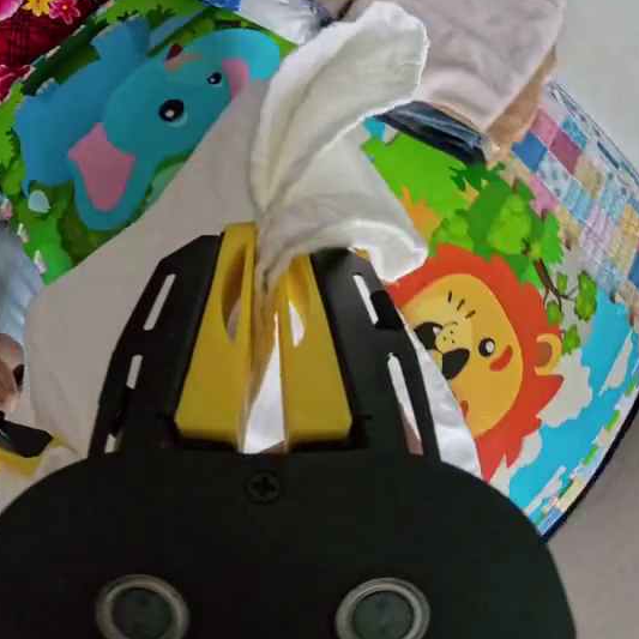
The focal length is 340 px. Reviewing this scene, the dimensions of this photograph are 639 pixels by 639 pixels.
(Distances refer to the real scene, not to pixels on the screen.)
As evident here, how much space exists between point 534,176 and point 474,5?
426 millimetres

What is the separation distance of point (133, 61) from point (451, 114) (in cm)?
77.5

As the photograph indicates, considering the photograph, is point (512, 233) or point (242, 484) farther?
point (512, 233)

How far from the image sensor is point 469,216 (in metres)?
0.689

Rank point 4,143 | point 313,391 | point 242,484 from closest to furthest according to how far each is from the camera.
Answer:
1. point 242,484
2. point 313,391
3. point 4,143

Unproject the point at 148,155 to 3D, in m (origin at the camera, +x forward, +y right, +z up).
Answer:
(0.616, -0.377, 0.350)

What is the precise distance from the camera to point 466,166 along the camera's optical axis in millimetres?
686

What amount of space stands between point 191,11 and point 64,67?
0.398 m

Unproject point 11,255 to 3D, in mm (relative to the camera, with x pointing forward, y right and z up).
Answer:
(624, -782, 114)

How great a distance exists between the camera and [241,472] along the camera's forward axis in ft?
0.180

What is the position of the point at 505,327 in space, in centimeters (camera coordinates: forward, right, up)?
(70.2, 40.7, -3.6)

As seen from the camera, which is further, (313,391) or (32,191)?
(32,191)

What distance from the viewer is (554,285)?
0.717 metres

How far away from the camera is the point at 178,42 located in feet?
1.973

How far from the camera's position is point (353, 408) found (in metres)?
0.072

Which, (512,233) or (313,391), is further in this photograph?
(512,233)

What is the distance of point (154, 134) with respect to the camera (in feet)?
2.016

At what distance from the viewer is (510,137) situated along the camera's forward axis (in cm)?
54.8

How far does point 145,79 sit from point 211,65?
0.173 m

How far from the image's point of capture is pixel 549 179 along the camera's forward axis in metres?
0.714

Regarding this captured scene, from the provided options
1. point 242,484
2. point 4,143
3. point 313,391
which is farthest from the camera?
point 4,143

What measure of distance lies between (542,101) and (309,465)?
1075 mm

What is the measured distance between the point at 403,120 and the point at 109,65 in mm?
760
